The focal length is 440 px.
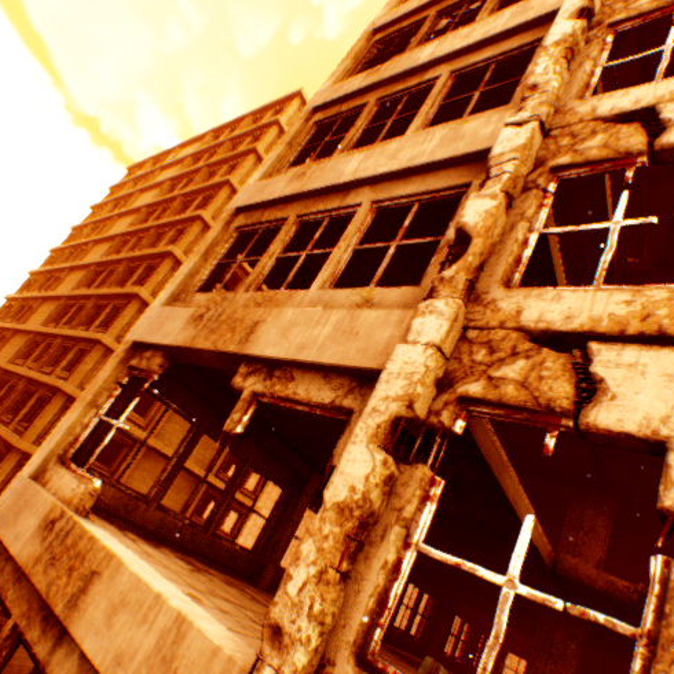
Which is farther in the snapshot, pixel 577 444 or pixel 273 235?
pixel 577 444

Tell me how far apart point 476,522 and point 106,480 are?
5976mm

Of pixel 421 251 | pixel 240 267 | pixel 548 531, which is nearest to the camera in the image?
pixel 421 251

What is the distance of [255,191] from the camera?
7.99 meters

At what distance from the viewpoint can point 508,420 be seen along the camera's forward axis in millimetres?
3119

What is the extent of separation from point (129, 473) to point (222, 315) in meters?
21.0

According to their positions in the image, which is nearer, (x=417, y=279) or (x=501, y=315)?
(x=501, y=315)

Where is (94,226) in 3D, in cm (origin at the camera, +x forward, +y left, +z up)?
(3928, 2162, 967)

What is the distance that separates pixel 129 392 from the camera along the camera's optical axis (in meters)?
6.58

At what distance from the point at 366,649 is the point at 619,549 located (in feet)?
49.1

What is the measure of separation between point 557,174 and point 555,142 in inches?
19.2

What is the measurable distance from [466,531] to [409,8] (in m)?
10.9

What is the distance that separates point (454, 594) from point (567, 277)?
12.0m

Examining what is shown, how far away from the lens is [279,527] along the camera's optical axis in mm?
9051

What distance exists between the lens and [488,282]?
3.94 metres

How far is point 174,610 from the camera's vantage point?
3125mm

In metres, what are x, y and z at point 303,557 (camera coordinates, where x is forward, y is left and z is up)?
(2.83, 0.23, -1.49)

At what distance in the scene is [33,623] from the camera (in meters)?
3.92

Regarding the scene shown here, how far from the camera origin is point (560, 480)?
38.1ft

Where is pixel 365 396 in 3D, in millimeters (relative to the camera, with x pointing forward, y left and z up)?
(3796, -236, -531)

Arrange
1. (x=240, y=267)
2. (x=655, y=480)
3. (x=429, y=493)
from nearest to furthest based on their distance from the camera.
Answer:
1. (x=429, y=493)
2. (x=655, y=480)
3. (x=240, y=267)

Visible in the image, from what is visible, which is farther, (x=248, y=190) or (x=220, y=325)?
(x=248, y=190)

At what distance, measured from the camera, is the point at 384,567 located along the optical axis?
2.74 meters
